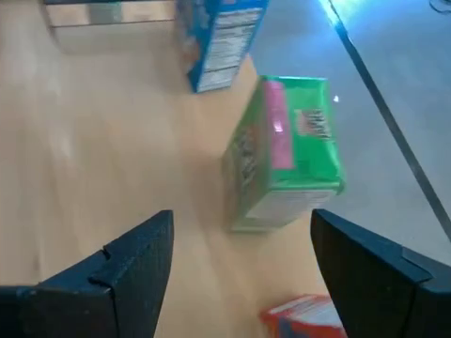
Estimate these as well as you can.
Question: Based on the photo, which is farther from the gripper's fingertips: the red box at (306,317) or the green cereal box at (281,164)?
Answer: red box

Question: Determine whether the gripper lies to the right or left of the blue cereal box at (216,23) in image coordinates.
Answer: right

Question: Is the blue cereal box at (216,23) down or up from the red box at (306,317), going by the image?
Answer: up

